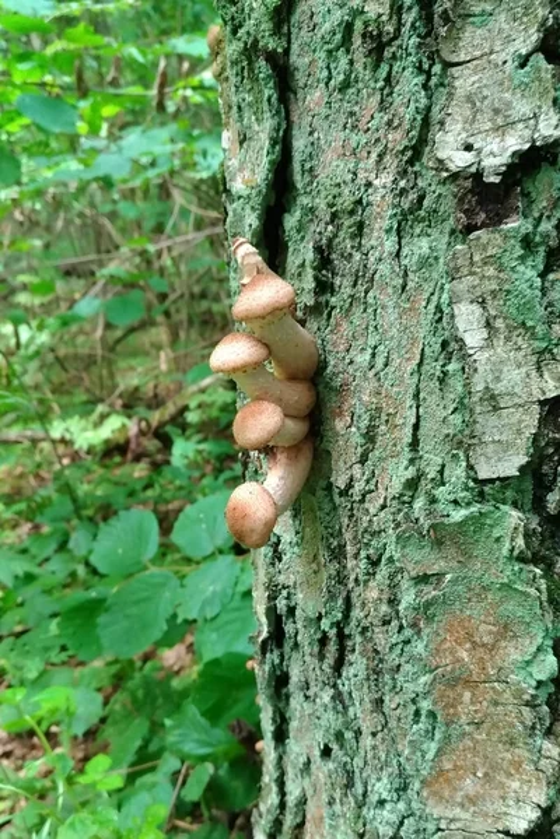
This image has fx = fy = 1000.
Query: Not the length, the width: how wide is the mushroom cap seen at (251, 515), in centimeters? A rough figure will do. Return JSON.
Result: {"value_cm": 2}
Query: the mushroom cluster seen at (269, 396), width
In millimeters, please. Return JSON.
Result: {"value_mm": 45}
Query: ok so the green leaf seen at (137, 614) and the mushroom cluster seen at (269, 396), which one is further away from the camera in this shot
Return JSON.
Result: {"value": "green leaf"}
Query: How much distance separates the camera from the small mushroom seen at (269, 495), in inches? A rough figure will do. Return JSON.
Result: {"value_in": 17}
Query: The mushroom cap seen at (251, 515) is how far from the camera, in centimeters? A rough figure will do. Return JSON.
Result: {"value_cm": 42}
